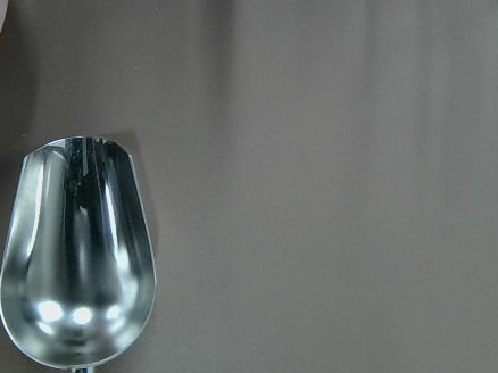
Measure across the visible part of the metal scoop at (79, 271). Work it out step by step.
Physical span: about 14.5 cm
Endpoints: (60, 367), (106, 141)
Span in pixels = sqrt((106 - 60)^2 + (367 - 141)^2) = 231 px
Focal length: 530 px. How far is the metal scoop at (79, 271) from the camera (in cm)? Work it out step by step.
Depth = focal length * physical span / span in pixels = 530 * 14.5 / 231 = 33.3 cm
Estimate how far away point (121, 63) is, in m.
0.370
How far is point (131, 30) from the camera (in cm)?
37.0
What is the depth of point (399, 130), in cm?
39.9
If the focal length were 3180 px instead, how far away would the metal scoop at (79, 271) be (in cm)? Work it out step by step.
Depth = focal length * physical span / span in pixels = 3180 * 14.5 / 231 = 199.6 cm
